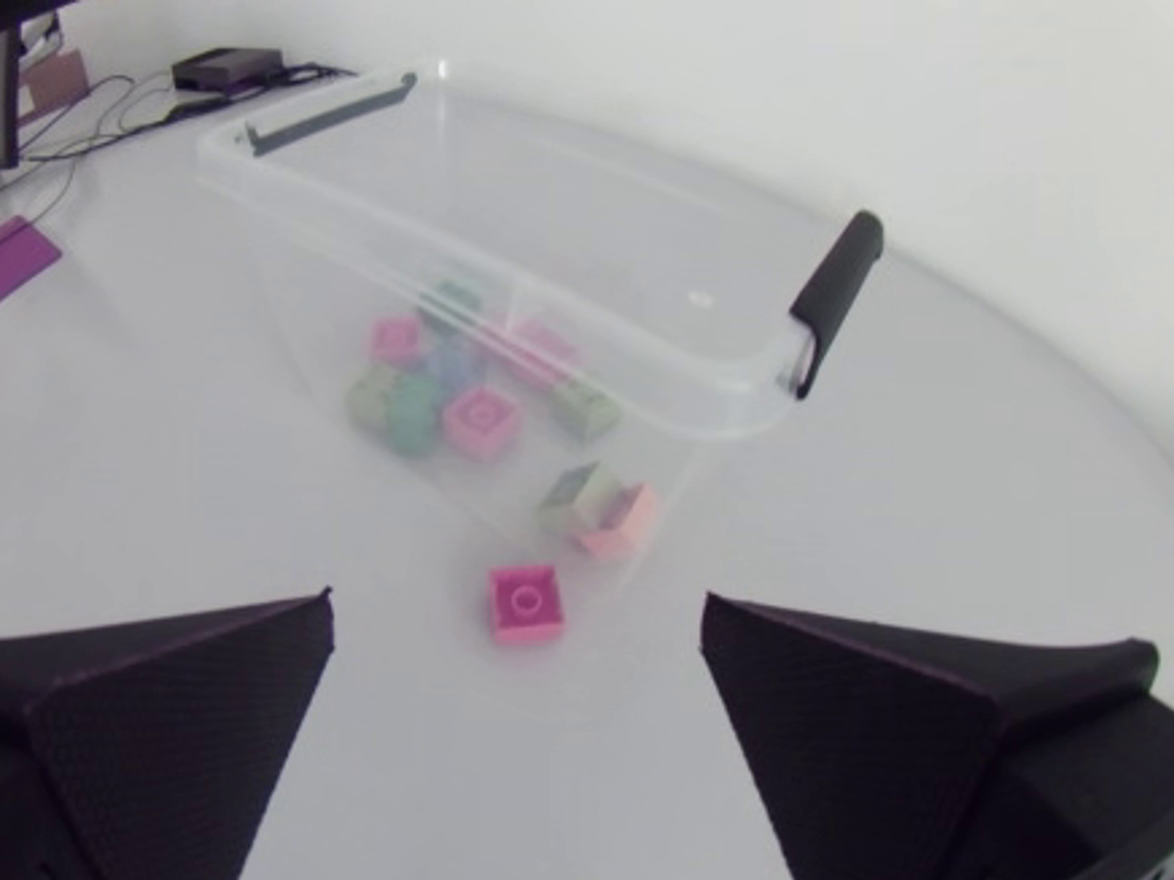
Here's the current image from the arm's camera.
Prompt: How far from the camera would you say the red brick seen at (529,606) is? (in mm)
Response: 279

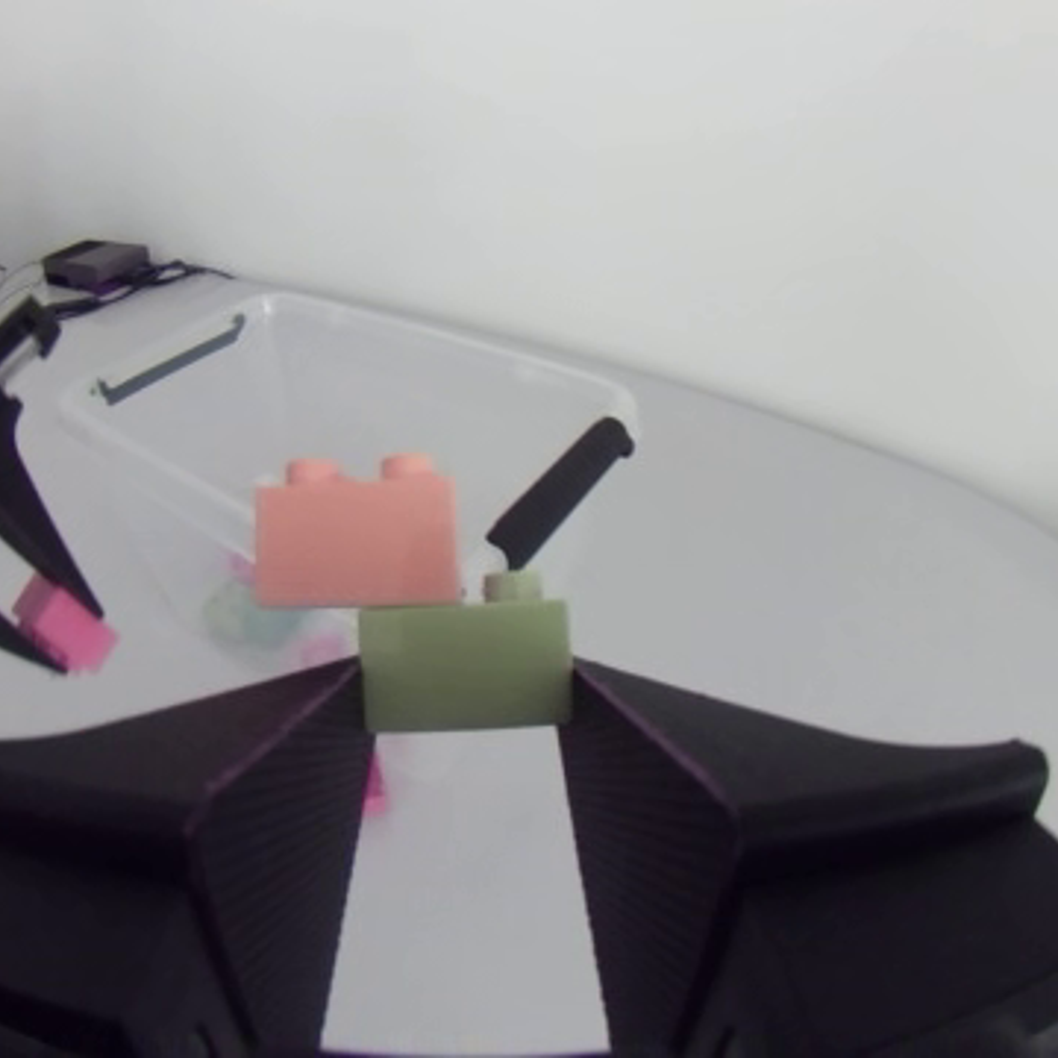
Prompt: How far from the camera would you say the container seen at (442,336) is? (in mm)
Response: 383

